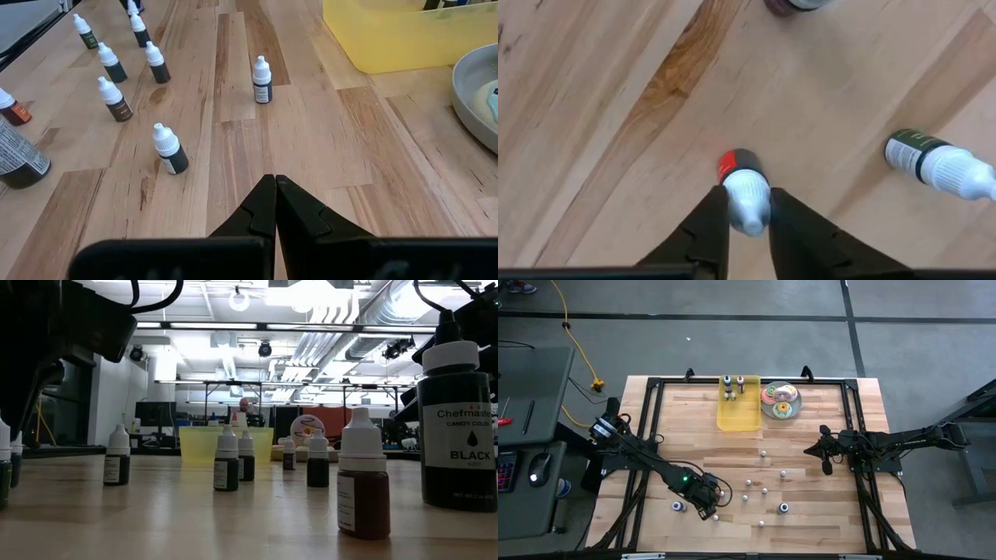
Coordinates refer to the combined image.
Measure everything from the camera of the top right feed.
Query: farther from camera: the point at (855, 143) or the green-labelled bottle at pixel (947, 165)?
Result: The point at (855, 143), I'd say.
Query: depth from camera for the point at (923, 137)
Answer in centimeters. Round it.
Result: Somewhere near 14 centimeters.
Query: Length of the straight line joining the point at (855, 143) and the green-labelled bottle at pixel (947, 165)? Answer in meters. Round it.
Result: About 0.04 meters, straight-line.
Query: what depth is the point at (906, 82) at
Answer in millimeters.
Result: Its depth is about 145 millimeters.
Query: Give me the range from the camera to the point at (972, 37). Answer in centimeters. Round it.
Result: About 15 centimeters.
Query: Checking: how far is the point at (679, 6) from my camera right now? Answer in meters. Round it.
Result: Roughly 0.12 meters.
